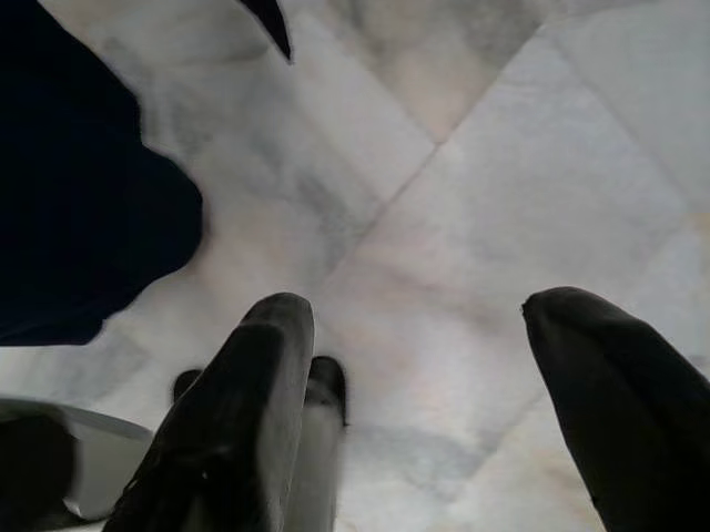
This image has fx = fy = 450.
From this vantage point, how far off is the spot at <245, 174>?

0.678 m.

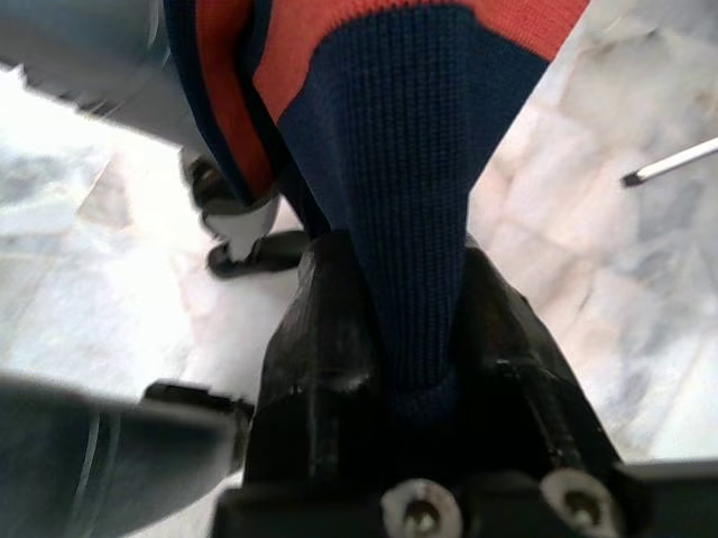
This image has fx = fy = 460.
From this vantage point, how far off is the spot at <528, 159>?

0.894 m.

